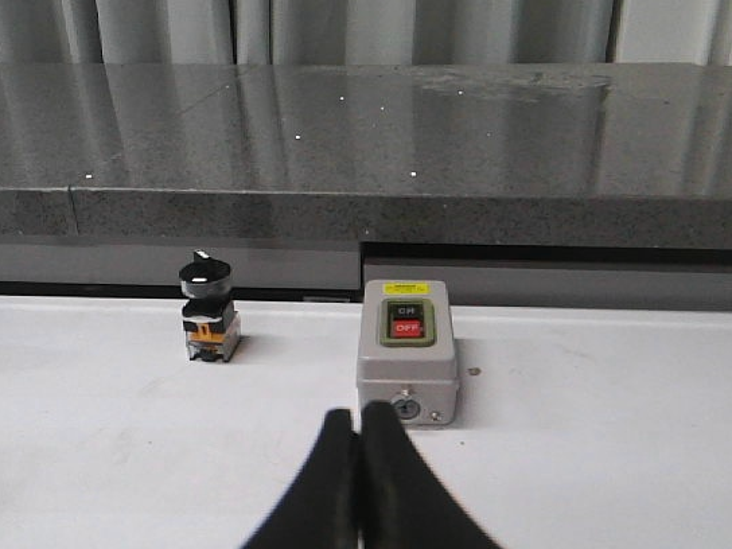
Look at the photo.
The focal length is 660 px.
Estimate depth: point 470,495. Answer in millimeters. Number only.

350

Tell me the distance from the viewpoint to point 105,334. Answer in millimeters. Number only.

496

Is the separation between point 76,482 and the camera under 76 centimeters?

yes

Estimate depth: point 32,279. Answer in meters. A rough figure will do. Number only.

0.56

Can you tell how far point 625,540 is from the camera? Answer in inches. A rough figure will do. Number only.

13

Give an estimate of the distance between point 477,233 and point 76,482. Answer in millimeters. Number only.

310

